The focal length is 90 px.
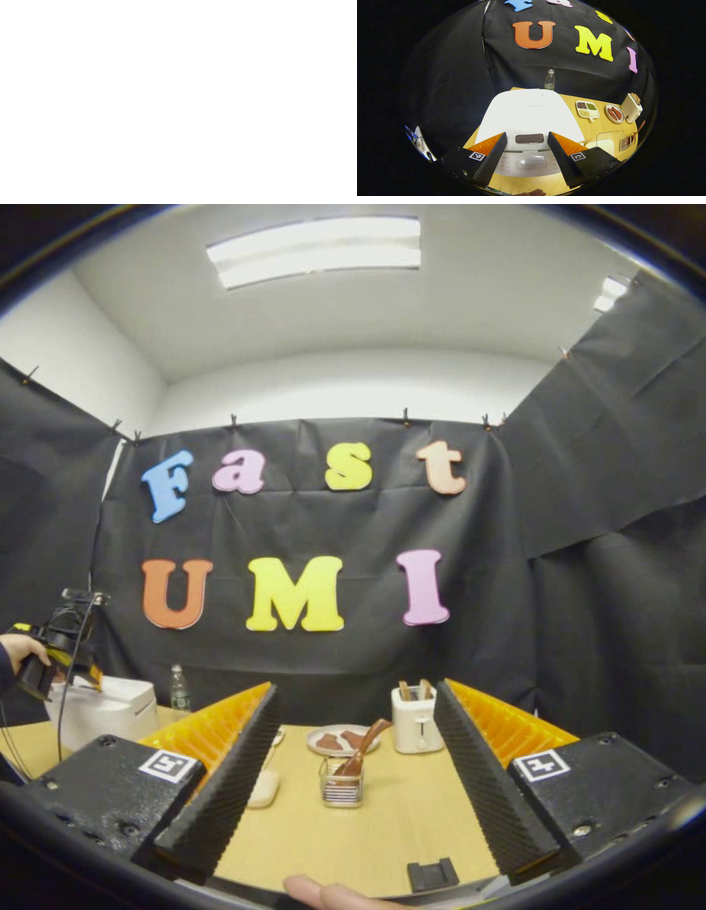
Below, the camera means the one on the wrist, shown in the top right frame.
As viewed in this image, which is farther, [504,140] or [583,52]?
[583,52]

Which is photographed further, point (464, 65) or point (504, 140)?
point (464, 65)

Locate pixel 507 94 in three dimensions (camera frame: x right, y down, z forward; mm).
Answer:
(-84, -18, 304)

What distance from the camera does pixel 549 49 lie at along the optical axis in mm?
528

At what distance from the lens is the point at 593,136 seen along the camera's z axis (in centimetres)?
31.0

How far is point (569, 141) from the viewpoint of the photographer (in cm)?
10.9

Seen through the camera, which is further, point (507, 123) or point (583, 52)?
point (583, 52)

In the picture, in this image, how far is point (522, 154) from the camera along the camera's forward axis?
0.125 metres

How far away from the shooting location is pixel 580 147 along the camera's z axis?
8.6cm

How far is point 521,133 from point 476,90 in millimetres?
683

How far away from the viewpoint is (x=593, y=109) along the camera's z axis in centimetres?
46.1

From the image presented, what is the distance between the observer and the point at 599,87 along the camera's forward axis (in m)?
0.592

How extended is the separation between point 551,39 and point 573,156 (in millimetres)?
707

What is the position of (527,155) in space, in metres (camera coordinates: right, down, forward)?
(-0.006, 0.114, 0.124)

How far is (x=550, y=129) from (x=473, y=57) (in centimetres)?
74.8

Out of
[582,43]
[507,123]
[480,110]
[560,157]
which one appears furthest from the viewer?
[480,110]

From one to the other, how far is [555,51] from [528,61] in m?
0.230

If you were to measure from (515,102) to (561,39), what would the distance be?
602mm

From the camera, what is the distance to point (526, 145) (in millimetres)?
142

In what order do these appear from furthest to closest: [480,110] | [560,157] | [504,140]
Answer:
[480,110] > [504,140] > [560,157]

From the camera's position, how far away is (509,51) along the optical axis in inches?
22.44

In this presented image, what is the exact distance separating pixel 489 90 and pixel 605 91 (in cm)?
110.5

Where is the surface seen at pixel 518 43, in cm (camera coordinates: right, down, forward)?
(-10.1, -48.4, 53.1)
